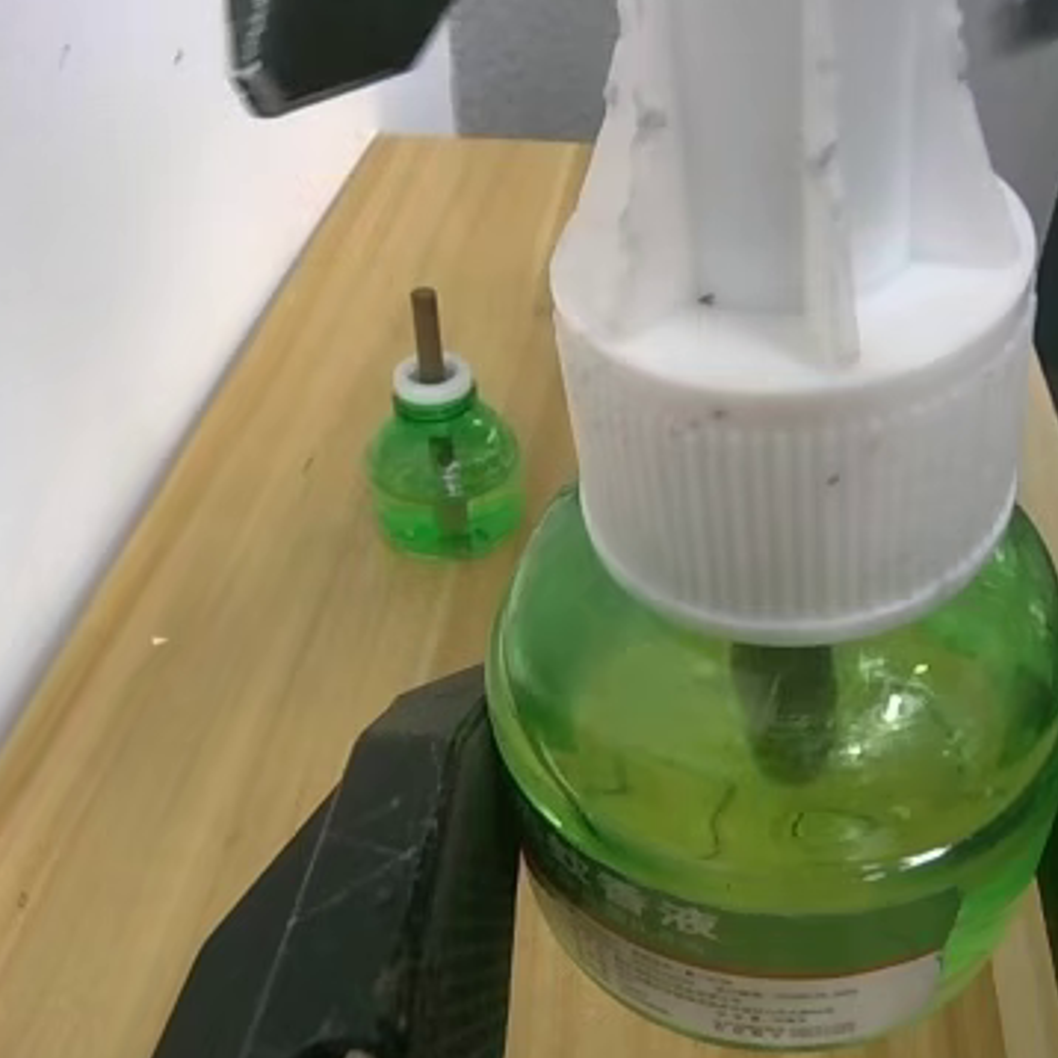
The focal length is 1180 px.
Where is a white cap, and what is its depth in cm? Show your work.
Pixel: (796, 276)
Opposite edges: (554, 267), (1032, 267)
Apparent size = 1032 − 554 = 478 px
Real size ≈ 2.5 cm
Depth = focal length × real size ÷ apparent size = 1180 × 2.5 ÷ 478 = 6.2 cm
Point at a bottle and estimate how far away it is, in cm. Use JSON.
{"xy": [781, 681], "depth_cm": 6.7}
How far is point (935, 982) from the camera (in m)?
0.08
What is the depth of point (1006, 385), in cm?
6.1
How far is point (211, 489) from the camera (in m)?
0.37
